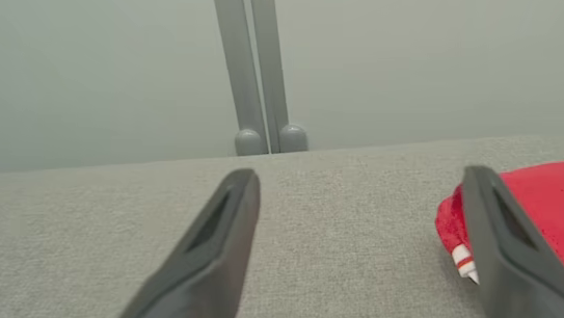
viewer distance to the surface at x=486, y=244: 8.7 cm
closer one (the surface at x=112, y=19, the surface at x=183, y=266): the surface at x=183, y=266
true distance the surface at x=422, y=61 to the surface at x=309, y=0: 17.8 cm
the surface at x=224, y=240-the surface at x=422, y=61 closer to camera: the surface at x=224, y=240
